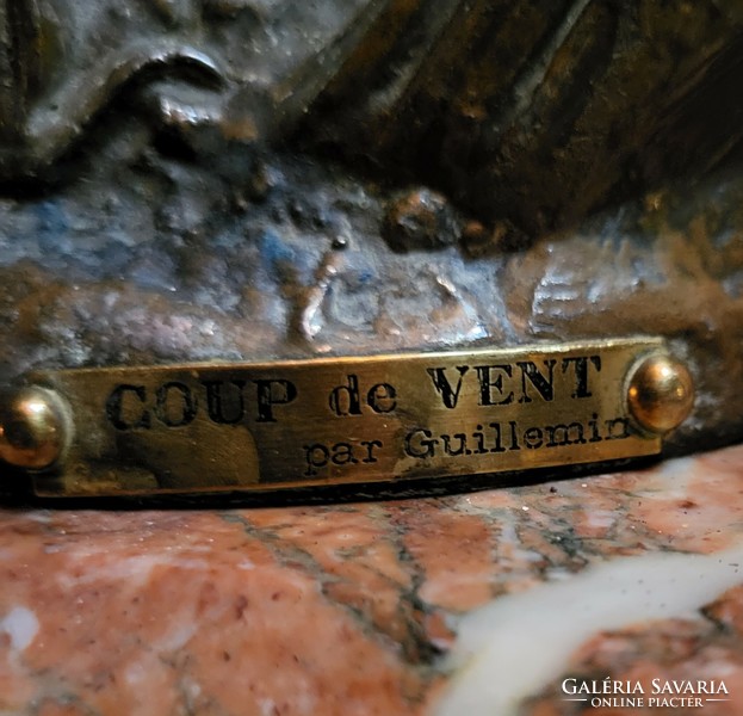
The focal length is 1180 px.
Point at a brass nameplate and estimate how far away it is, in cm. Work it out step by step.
Location: (345, 419)
Endpoints: (35, 476), (626, 400)
Span in pixels = √((626 - 35)² + (476 - 400)²) = 596 px
Real span ≈ 5.6 cm
Depth = focal length · real span / span in pixels = 1180 · 5.6 / 596 = 11.1 cm
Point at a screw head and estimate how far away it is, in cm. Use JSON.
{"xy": [661, 394], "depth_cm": 11.7}
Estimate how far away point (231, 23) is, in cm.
11.8
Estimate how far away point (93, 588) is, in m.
0.100
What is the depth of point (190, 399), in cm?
11.0
